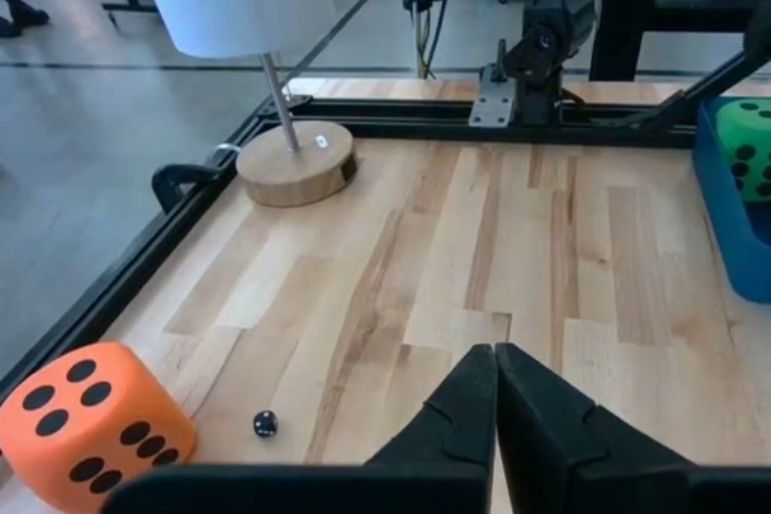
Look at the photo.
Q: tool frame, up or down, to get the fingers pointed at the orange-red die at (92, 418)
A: Down
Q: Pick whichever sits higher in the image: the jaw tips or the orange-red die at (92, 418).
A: The jaw tips
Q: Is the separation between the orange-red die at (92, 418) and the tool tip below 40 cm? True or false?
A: True
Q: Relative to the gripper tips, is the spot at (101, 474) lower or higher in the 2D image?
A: Lower
